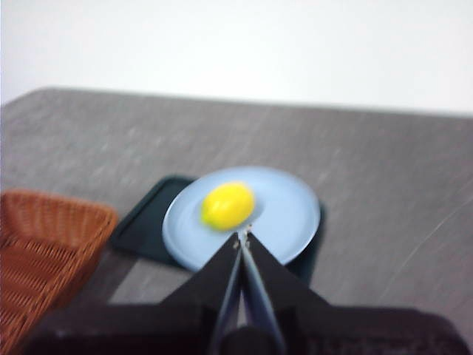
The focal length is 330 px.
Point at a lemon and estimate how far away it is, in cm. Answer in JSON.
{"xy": [227, 205], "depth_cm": 41.1}
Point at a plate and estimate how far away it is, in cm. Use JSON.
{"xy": [288, 214], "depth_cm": 45.1}
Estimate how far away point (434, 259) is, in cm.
39.3
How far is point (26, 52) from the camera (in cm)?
91.3
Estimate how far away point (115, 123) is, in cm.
74.5
